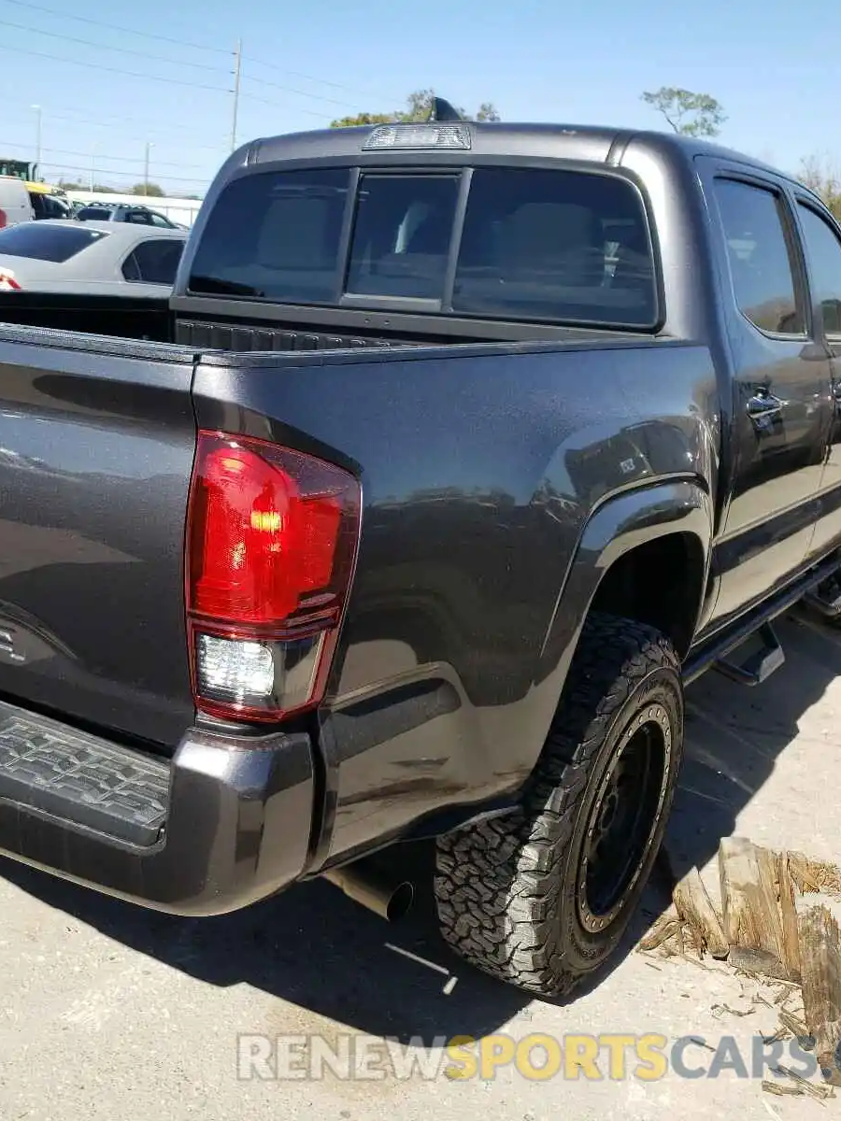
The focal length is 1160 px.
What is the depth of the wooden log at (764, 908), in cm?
310.9
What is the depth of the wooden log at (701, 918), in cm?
311.7
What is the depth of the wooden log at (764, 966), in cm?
297.7
